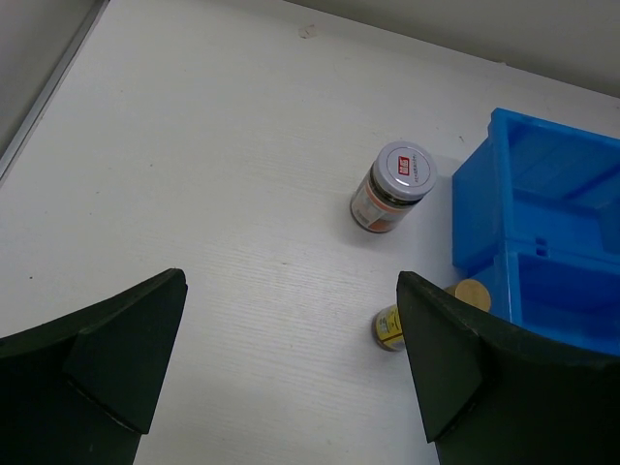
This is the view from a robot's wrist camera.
Question: Give the range difference of point (463, 45) relative to point (543, 160). Measure in centimeters.
Answer: 14.9 cm

Question: Give the range difference of point (393, 15) relative to point (348, 393). Measure in centimeters.
Answer: 19.7 cm

Question: Who's farther from the camera here, point (194, 110) or point (199, 270)?
Answer: point (194, 110)

Question: How far does point (370, 117) lie from the point of view of this shot in centimeters?
Answer: 50.5 cm

Question: dist point (393, 15) to point (194, 110) in centimeters?
Answer: 34.1 cm

